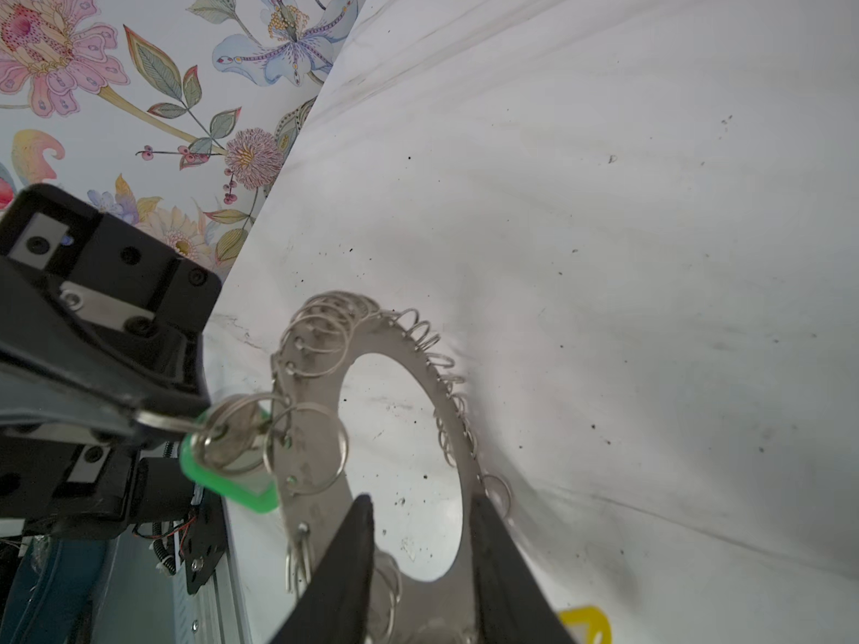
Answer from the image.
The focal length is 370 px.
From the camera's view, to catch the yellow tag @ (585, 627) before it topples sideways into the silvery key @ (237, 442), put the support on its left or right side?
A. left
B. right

A. left

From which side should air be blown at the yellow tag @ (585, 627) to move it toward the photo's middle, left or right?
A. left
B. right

B. right

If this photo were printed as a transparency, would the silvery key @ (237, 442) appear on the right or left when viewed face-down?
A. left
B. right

B. right

